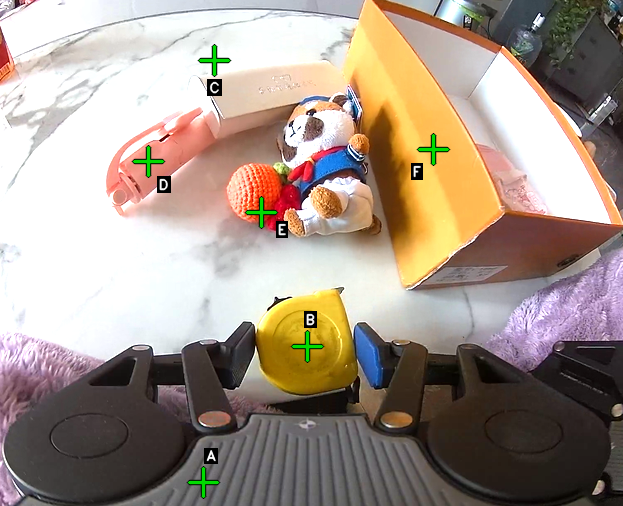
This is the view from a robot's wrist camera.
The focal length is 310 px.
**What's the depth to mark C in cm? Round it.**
32

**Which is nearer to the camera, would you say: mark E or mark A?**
mark A

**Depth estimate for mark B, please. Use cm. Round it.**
14

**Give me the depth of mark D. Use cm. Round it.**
20

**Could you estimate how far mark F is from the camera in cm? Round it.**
18

